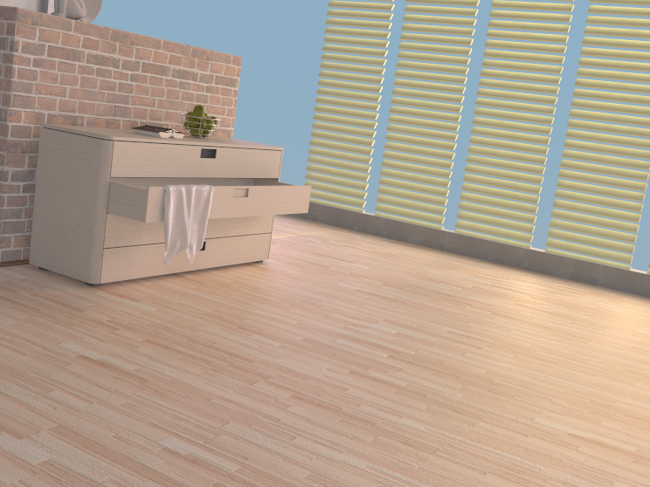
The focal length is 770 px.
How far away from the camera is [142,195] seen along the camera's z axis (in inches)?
118

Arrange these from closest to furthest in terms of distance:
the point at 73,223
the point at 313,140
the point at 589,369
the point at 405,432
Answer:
the point at 405,432
the point at 589,369
the point at 73,223
the point at 313,140

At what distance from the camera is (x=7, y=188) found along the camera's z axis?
3.24 m

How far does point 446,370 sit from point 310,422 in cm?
76

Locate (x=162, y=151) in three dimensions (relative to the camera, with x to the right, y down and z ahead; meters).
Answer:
(-0.68, -0.39, 3.29)

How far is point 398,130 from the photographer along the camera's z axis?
17.9 ft

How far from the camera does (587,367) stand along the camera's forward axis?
2.95 meters

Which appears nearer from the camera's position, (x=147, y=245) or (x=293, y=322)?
(x=293, y=322)

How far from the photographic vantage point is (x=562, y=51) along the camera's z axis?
15.8 feet

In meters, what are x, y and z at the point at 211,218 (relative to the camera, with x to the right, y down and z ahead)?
(-0.48, -0.11, 3.32)

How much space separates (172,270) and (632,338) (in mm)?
2125

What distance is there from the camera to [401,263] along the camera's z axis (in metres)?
4.63

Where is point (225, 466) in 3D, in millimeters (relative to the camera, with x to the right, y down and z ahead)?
(-225, 507, 1782)

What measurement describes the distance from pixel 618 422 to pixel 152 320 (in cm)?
162

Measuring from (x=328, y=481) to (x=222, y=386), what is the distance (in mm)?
599

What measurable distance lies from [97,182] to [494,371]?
1.68 meters

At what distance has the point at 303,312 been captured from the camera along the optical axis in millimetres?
3213

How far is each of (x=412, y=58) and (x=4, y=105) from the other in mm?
2989

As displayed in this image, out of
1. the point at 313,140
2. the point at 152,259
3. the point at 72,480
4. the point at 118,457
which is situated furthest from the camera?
the point at 313,140

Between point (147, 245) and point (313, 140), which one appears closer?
point (147, 245)

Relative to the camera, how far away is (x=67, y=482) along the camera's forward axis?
5.34ft

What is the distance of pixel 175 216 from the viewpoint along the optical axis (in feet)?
10.2
